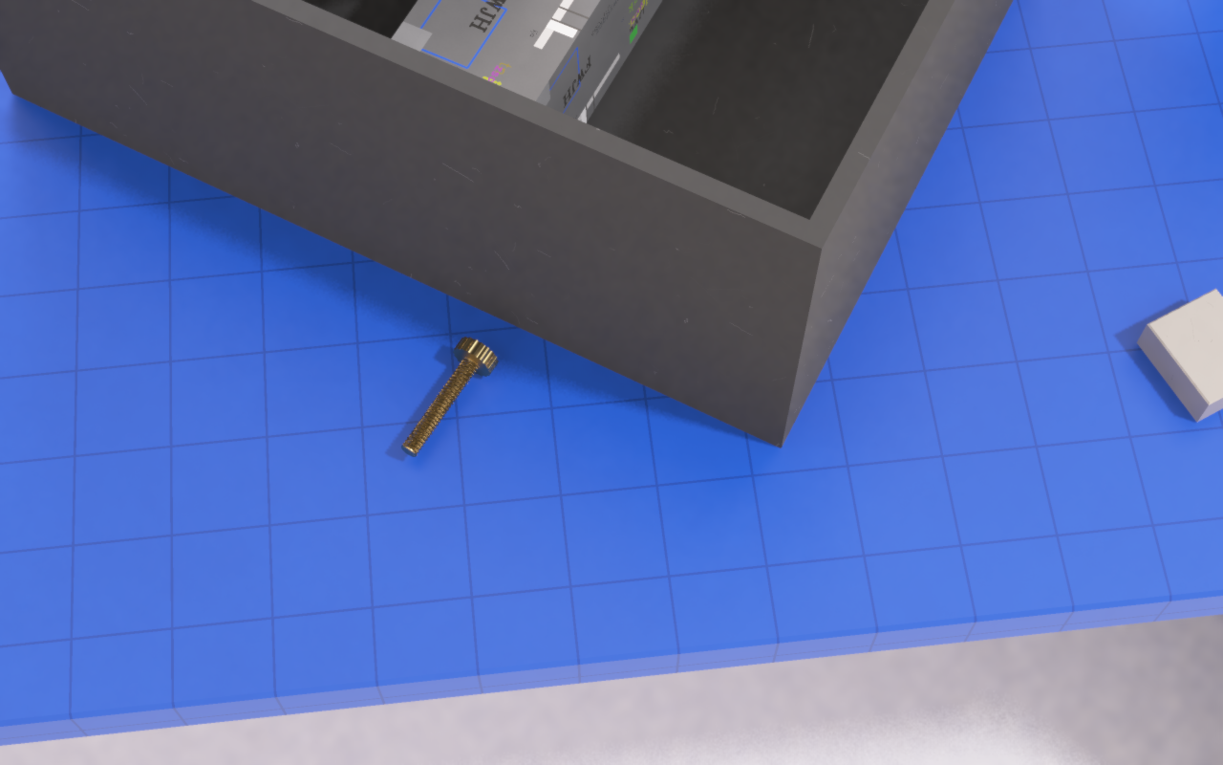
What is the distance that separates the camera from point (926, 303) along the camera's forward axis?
818mm

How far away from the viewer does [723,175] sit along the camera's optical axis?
844 mm

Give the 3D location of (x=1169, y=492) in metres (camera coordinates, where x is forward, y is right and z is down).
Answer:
(0.778, 0.236, 0.047)

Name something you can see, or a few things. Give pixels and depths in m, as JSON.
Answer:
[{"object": "bolt", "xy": [468, 365], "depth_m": 0.790}]

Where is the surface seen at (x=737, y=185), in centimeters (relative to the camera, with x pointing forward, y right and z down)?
(84.1, 5.8, -9.0)

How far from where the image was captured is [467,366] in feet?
2.594

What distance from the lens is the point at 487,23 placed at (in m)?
0.797

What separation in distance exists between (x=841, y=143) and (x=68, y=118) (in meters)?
0.361

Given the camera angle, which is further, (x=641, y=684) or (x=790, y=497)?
(x=641, y=684)

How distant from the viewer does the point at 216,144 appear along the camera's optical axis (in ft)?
2.638

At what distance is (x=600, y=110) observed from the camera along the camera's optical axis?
85.9 centimetres

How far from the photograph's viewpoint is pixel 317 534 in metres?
0.770

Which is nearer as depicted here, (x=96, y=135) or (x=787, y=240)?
(x=787, y=240)

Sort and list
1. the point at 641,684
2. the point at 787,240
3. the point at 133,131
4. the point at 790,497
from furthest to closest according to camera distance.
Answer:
the point at 641,684 > the point at 133,131 > the point at 790,497 > the point at 787,240

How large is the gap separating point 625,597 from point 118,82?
0.313 metres

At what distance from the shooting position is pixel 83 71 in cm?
80.6

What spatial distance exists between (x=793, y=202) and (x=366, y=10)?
0.748 ft

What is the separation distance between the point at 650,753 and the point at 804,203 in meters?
0.896
